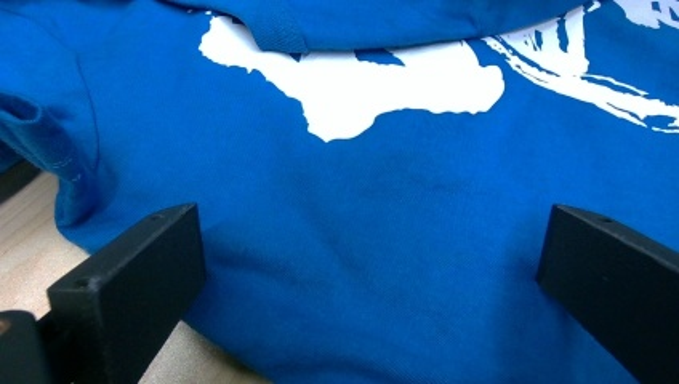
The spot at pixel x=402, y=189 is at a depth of 4.2 inches.
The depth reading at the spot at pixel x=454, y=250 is 3.9 inches.
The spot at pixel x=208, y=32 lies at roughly 5.3 inches from the camera.
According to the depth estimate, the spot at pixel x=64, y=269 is 3.8 inches from the camera.
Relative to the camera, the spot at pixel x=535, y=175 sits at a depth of 4.3 inches.
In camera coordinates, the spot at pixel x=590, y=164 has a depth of 4.4 inches.
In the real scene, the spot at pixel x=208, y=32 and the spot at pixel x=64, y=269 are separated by 3.7 inches, point to point.
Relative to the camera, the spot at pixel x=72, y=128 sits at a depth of 4.3 inches.
